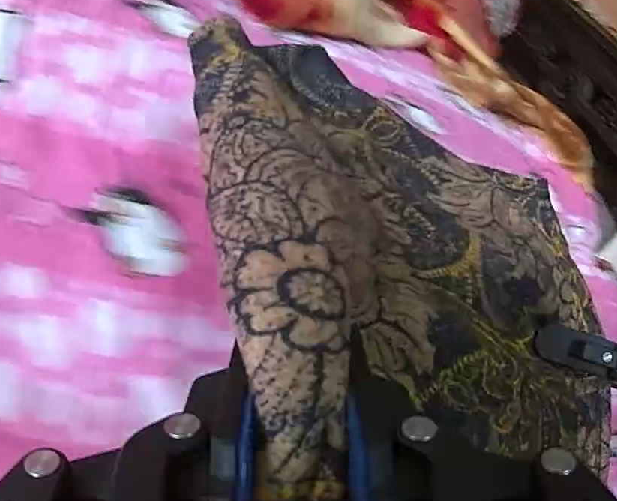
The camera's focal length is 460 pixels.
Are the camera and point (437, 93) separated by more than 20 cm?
yes
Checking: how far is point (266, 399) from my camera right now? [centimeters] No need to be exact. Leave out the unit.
9
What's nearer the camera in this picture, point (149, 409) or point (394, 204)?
point (149, 409)
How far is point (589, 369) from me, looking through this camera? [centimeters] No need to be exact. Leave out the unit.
19
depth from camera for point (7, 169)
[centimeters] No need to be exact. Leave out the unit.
17
